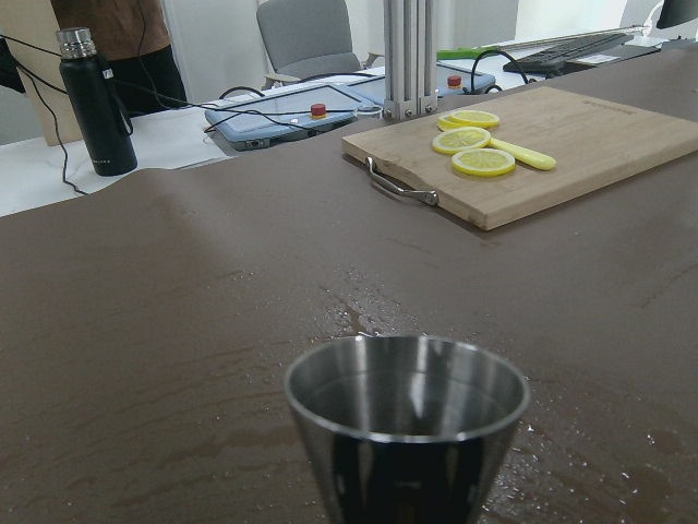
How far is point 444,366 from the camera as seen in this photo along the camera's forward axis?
0.647 feet

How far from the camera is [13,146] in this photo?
103.9cm

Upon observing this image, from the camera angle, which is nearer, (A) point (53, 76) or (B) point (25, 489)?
(B) point (25, 489)

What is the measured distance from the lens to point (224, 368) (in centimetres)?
30.2

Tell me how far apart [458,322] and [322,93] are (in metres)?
0.885

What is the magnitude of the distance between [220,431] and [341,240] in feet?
0.652

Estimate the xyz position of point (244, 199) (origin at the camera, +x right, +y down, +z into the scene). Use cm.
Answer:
(-10.3, -6.5, 50.0)

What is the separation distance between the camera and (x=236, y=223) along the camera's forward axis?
1.503 ft

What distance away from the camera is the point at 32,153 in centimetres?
99.7

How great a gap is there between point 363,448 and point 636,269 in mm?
295

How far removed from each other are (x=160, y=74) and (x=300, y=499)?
1.405 metres

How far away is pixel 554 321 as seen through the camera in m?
0.317

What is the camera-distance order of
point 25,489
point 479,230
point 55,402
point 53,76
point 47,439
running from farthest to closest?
point 53,76 → point 479,230 → point 55,402 → point 47,439 → point 25,489

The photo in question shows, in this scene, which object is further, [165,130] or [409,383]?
[165,130]

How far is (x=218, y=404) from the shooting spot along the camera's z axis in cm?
27.9

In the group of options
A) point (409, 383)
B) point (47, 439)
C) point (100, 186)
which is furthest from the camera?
point (100, 186)

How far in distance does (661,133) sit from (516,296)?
1.065ft

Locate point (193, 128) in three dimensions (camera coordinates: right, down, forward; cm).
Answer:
(-32.5, -28.5, 105.8)

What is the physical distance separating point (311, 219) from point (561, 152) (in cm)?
25.8

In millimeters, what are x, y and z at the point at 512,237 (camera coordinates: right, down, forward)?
(129, -22, 404)

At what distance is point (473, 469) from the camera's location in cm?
15.0

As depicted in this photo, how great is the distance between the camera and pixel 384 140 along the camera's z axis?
56.2cm
